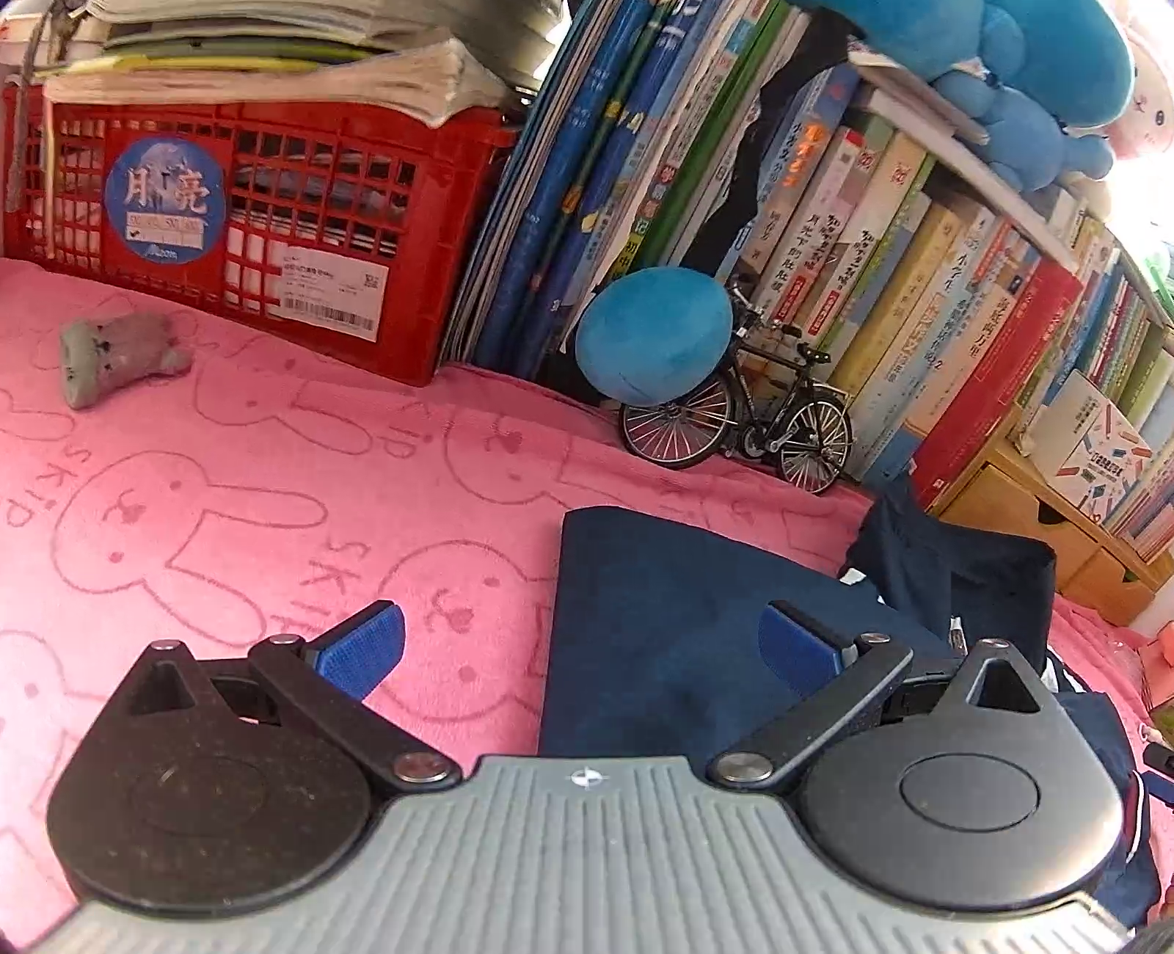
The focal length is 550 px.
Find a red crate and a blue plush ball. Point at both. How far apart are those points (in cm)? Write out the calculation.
Red crate: at (352, 180), depth ≈ 20.7 cm
Blue plush ball: at (654, 332), depth ≈ 23.5 cm
Difference across the image ≈ 15.3 cm
Depth difference = 23.5 - 20.7 = 2.8 cm
Total distance = √(difference across the image² + depth difference²) = √(15.3² + 2.8²) = 15.6 cm
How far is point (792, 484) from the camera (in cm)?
31.2
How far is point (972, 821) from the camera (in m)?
0.040
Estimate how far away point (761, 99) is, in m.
0.207
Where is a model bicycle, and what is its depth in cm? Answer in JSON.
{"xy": [805, 432], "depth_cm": 31.6}
